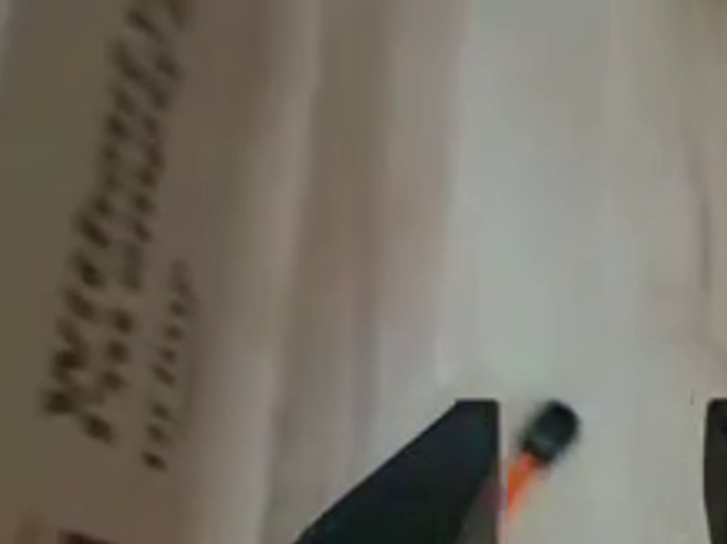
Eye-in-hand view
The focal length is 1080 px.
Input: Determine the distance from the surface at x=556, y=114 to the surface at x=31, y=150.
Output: It comes to 6.9 inches.
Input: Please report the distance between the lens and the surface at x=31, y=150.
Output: 7.9 inches or so.
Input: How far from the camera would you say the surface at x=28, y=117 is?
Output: 7.8 inches or so.
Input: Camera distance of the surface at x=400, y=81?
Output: Maybe 13.3 inches.
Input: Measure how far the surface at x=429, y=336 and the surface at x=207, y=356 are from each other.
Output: The distance is about 2.5 inches.
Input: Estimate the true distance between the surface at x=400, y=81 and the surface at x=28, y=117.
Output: Roughly 6.3 inches.
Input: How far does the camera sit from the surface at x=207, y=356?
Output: The surface at x=207, y=356 sits about 12.2 inches away.
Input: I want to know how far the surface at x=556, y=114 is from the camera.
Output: I'd estimate 12.9 inches.
